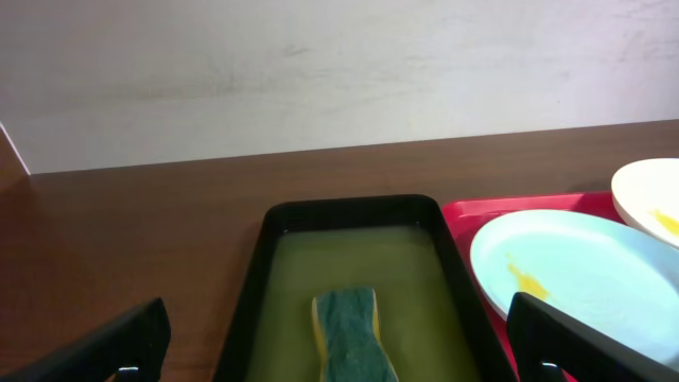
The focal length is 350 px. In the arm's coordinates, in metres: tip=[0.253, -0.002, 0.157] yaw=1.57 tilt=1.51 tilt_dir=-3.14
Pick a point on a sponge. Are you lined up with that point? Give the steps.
Sponge: pixel (354, 360)
Spot straight below the gripper: below the picture
Offset right in the picture ≈ 0.001 m
Offset up in the picture ≈ 0.080 m
Picture right, in the arm's axes = (cos(yaw), sin(yaw)) = (cos(1.57), sin(1.57)) = (0.001, 1.000)
Picture up, in the arm's axes = (-sin(yaw), cos(yaw)) = (-1.000, 0.001)
Move = offset right × picture right + offset up × picture up = 0.001 × (0.001, 1.000) + 0.080 × (-1.000, 0.001) = (-0.080, 0.001) m
New position = tip + move = (0.253, -0.002) + (-0.080, 0.001) = (0.173, -0.001) m
Length of the move = √((-0.080)² + 0.001²) = 0.080 m
Lined up (within 0.02 m)? 0.080 ≥ 0.02, so no
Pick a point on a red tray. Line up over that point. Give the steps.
Red tray: pixel (468, 213)
Spot straight below the gripper: below the picture
Offset right in the picture ≈ 0.141 m
Offset up in the picture ≈ 0.278 m
Picture right, in the arm's axes = (cos(yaw), sin(yaw)) = (cos(1.57), sin(1.57)) = (0.001, 1.000)
Picture up, in the arm's axes = (-sin(yaw), cos(yaw)) = (-1.000, 0.001)
Move = offset right × picture right + offset up × picture up = 0.141 × (0.001, 1.000) + 0.278 × (-1.000, 0.001) = (-0.278, 0.141) m
New position = tip + move = (0.253, -0.002) + (-0.278, 0.141) = (-0.025, 0.139) m
Length of the move = √((-0.278)² + 0.141²) = 0.312 m
Already lined up (within 0.02 m)? 0.312 ≥ 0.02, so no
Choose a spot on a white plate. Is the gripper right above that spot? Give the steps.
White plate: pixel (602, 268)
Spot straight below the gripper: below the picture
Offset right in the picture ≈ 0.236 m
Offset up in the picture ≈ 0.178 m
Picture right, in the arm's axes = (cos(yaw), sin(yaw)) = (cos(1.57), sin(1.57)) = (0.001, 1.000)
Picture up, in the arm's axes = (-sin(yaw), cos(yaw)) = (-1.000, 0.001)
Move = offset right × picture right + offset up × picture up = 0.236 × (0.001, 1.000) + 0.178 × (-1.000, 0.001) = (-0.178, 0.236) m
New position = tip + move = (0.253, -0.002) + (-0.178, 0.236) = (0.075, 0.234) m
Length of the move = √((-0.178)² + 0.236²) = 0.296 m
Lined up (within 0.02 m)? 0.296 ≥ 0.02, so no
